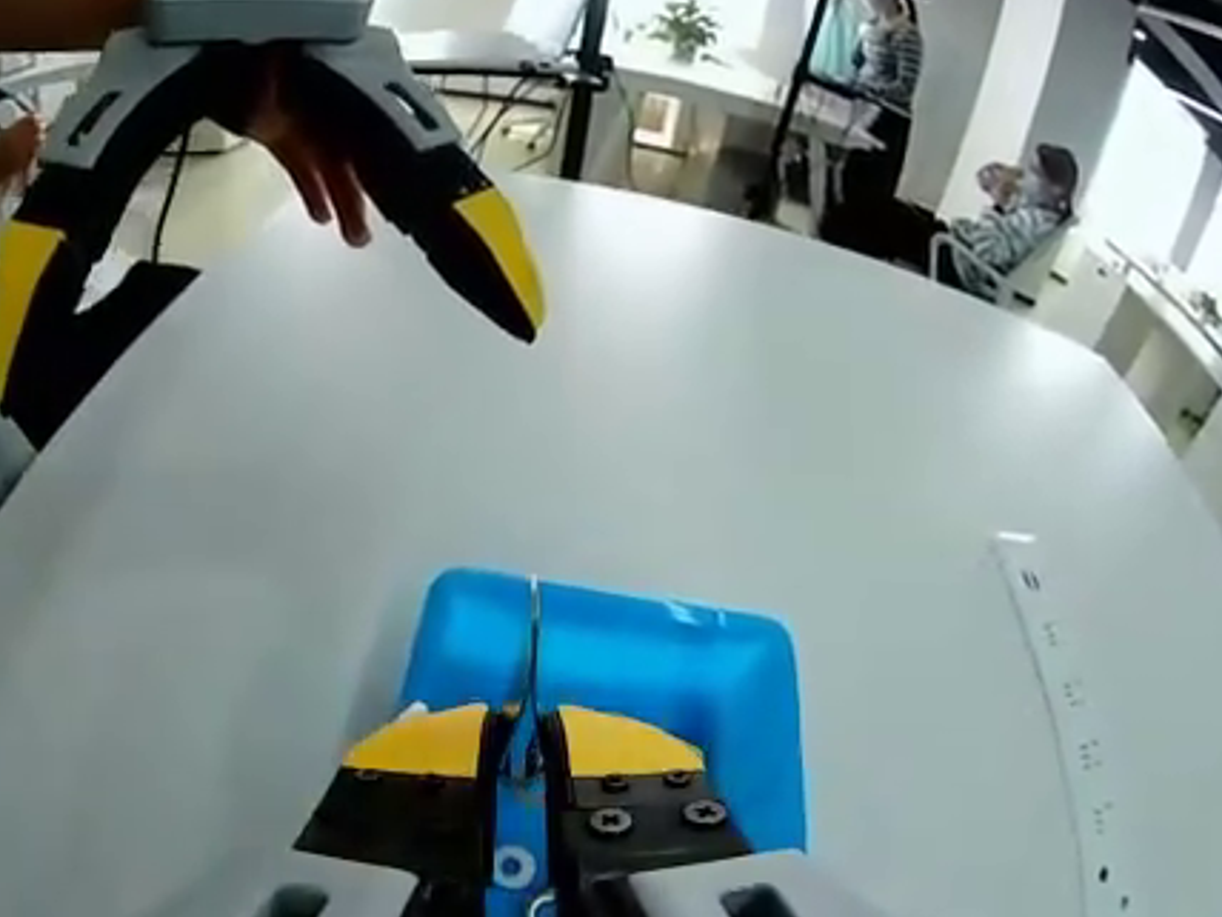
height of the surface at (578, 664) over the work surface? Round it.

0.02 m

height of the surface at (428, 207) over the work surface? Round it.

0.14 m

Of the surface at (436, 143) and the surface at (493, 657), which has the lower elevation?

The surface at (493, 657)

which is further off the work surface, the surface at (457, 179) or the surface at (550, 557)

The surface at (457, 179)

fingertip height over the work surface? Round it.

0.08 m

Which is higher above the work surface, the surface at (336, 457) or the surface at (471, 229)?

The surface at (471, 229)

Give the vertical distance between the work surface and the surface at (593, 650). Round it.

0.03 m

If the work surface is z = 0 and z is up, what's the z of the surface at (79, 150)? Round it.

0.17 m

